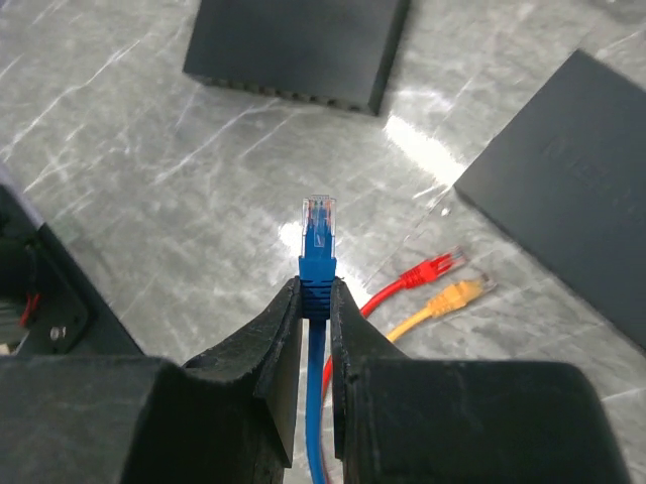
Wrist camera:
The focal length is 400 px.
Prompt: Find the distance between the spot at [118, 210] and the switch seen at [297, 45].
Options: 0.22 m | 0.60 m | 0.36 m | 0.13 m
Response: 0.22 m

Prompt: How far away does the spot at [58, 229] sit from the point where this was shot?
Options: 0.84 m | 0.18 m | 0.39 m | 0.08 m
Response: 0.39 m

Prompt: What's the distance between the blue plug seen at [318, 227] and the spot at [154, 224]?
Options: 0.50 m | 0.26 m | 0.07 m | 0.13 m
Response: 0.26 m

Prompt: Where along the depth axis is the blue plug seen at [318, 227], counting from the camera?
Options: 0.20 m | 0.14 m
Response: 0.14 m

Prompt: Please report the distance between the lens and the switch seen at [297, 45].
Options: 0.28 m | 0.50 m | 0.15 m | 0.91 m
Response: 0.28 m

Prompt: which is deeper the spot at [154, 224] or the spot at [612, 269]
Options: the spot at [612, 269] | the spot at [154, 224]
Response: the spot at [154, 224]

Prompt: Report the depth value at the spot at [68, 192].
Options: 0.04 m | 0.18 m | 0.39 m | 0.09 m
Response: 0.39 m

